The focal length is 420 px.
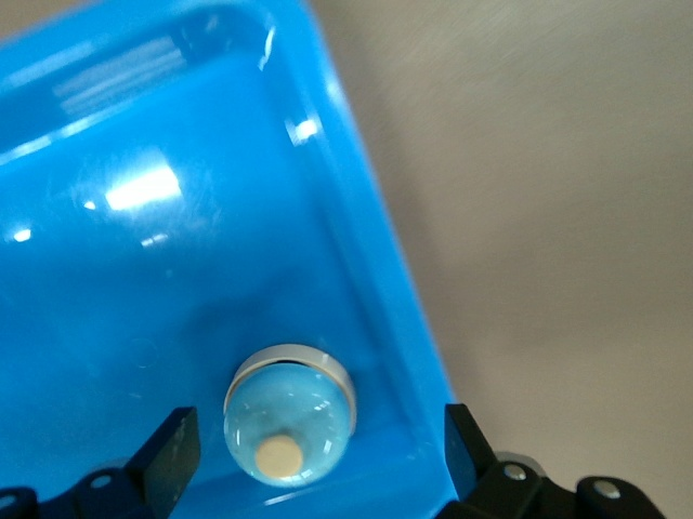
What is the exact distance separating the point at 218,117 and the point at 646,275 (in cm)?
21.3

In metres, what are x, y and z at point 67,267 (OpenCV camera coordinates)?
(-0.134, 0.003, 0.198)

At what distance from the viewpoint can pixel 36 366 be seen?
0.212 meters

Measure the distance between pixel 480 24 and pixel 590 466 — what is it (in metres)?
0.235

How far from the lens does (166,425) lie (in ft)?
0.437

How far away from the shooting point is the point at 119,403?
21.8cm

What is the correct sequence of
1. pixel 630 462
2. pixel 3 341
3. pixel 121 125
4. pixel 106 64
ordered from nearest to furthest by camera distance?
pixel 106 64 → pixel 121 125 → pixel 3 341 → pixel 630 462

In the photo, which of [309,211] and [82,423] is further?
[82,423]

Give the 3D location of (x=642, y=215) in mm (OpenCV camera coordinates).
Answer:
(137, -21, 193)

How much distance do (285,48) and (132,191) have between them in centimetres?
9.6

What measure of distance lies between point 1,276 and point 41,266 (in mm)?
21

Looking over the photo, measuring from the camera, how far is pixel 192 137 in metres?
0.181

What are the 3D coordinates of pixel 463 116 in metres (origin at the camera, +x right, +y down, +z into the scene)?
(0.050, -0.063, 0.182)

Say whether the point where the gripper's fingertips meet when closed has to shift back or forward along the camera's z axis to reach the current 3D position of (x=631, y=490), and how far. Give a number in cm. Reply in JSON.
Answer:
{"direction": "back", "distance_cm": 7.0}

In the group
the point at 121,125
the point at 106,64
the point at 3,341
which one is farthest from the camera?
the point at 3,341

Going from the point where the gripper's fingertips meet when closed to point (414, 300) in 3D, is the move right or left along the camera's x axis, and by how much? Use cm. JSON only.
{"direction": "right", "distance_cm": 3.7}

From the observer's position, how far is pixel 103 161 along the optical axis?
0.184 m

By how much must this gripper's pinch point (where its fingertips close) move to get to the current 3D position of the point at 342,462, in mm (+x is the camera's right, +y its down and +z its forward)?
(7, 48, 60)

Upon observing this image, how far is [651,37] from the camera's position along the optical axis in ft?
0.568

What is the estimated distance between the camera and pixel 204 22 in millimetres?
149

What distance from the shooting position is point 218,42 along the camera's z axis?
0.529ft

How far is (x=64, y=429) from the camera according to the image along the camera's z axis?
0.731ft

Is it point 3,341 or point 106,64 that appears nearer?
point 106,64

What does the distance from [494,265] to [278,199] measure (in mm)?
106

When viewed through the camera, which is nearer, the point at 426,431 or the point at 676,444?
the point at 426,431

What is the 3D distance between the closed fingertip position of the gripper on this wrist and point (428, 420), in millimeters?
53

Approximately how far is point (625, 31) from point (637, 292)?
0.387 feet
